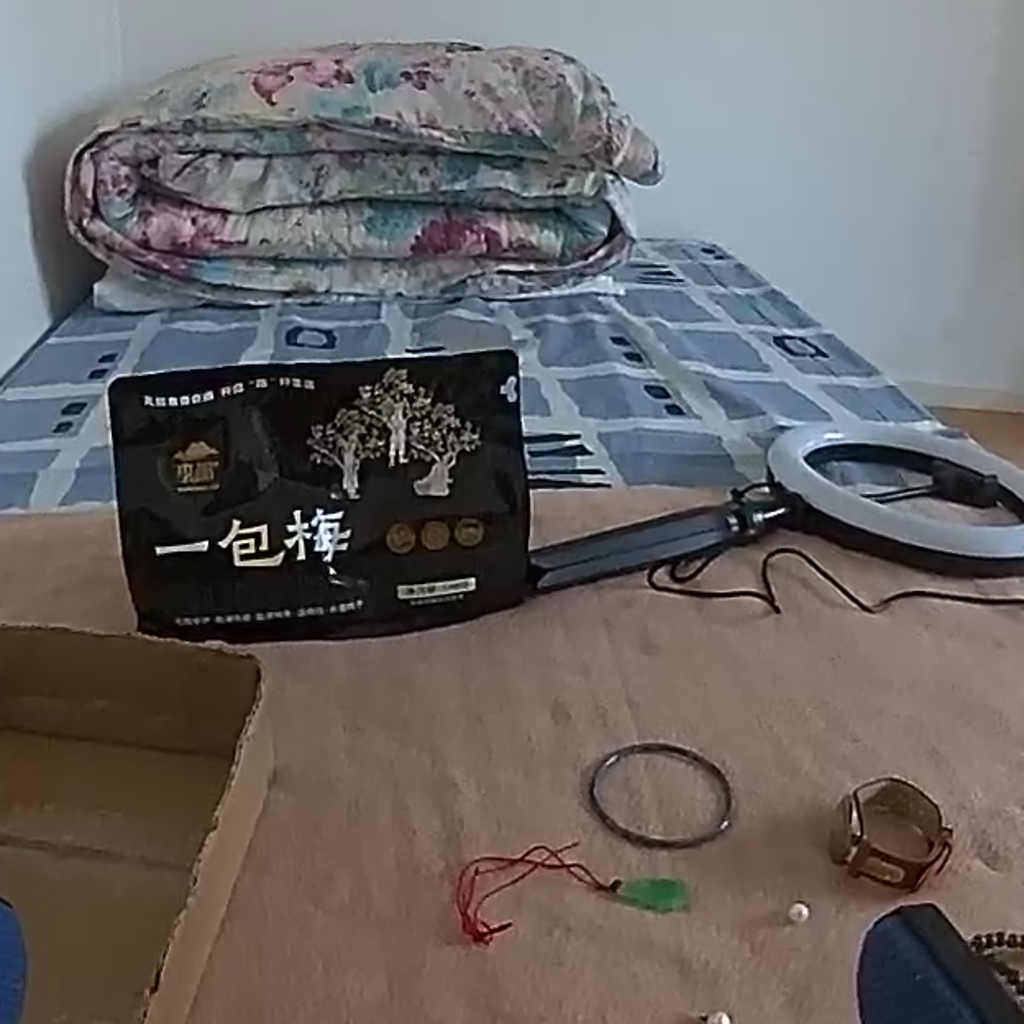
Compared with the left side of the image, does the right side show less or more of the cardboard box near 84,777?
less
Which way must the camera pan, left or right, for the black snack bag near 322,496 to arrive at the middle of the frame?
left
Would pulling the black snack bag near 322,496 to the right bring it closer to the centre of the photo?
yes
